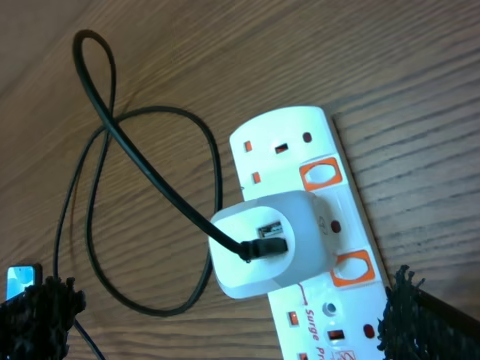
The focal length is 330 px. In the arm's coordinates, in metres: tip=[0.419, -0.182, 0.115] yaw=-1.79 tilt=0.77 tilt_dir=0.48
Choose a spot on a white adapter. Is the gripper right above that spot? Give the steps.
White adapter: at (287, 215)
Going straight down, the gripper lands at: (311, 269)
Gap right in the image ≈ -0.010 m
Gap up in the image ≈ 0.025 m
Image right, in the arm's axes = (cos(yaw), sin(yaw)) = (cos(-1.79), sin(-1.79)) = (-0.217, -0.976)
Image up, in the arm's axes = (-sin(yaw), cos(yaw)) = (0.976, -0.217)
Move = gap right * image right + gap up * image up = -0.010 * (-0.217, -0.976) + 0.025 * (0.976, -0.217) = (0.027, 0.004) m
Target = tip + move = (0.419, -0.182) + (0.027, 0.004) = (0.446, -0.178) m
Length of the move = sqrt(0.027^2 + 0.004^2) = 0.027 m
Lined up (within 0.02 m)? 0.027 >= 0.02, so no
